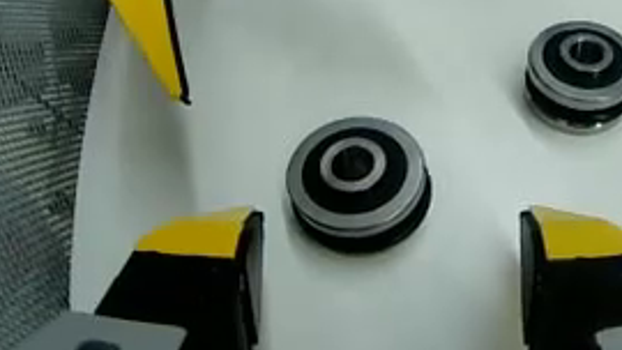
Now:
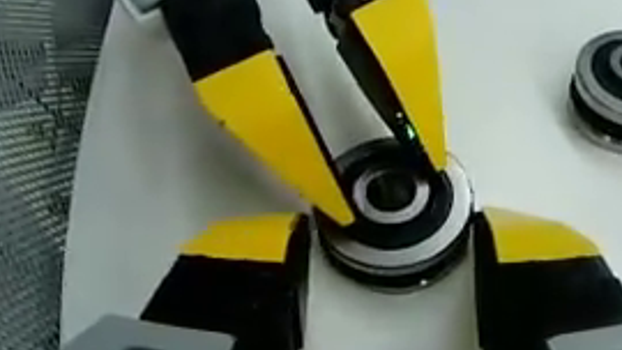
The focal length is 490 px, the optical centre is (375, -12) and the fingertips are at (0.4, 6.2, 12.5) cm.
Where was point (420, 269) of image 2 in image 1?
[378, 232]
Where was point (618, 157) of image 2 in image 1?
[570, 138]
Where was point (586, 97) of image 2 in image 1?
[537, 83]
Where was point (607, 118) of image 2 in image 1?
[557, 102]
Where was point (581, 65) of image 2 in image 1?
[533, 54]
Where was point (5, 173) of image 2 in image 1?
[9, 173]
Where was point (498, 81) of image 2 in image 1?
[460, 68]
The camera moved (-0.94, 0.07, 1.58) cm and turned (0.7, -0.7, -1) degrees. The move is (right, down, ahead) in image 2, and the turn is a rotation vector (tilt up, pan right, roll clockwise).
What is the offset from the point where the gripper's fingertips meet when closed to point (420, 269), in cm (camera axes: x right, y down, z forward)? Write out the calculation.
In image 1: (378, 232)
Lens distortion: too large to triangulate
Depth: about 10.3 cm
Right of the camera: about 1.1 cm
Down from the camera: about 6.7 cm
From the fingertips = (right, down, depth) - fingertips = (1.1, 6.7, 10.3) - (0.4, 6.2, 12.5) = (0.7, 0.5, -2.2) cm
Is that point where the fingertips would close? yes
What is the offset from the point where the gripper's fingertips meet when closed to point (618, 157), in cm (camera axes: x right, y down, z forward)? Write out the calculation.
In image 1: (570, 138)
Lens distortion: too large to triangulate
Depth: about 13.3 cm
Right of the camera: about 7.6 cm
Down from the camera: about 5.3 cm
From the fingertips = (right, down, depth) - fingertips = (7.6, 5.3, 13.3) - (0.4, 6.2, 12.5) = (7.2, -0.9, 0.8) cm
Is that point where the fingertips would close? no
